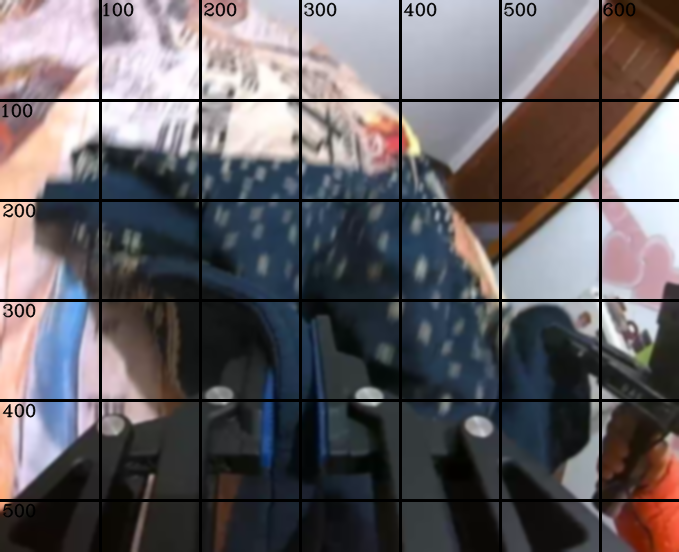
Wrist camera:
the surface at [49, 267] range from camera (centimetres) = 22
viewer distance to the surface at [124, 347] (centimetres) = 22
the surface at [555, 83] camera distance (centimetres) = 173
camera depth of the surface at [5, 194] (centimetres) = 18
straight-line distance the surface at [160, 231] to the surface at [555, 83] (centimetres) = 247
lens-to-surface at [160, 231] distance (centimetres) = 24
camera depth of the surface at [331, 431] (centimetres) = 7
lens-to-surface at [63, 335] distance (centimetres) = 20
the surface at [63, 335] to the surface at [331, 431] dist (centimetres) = 24
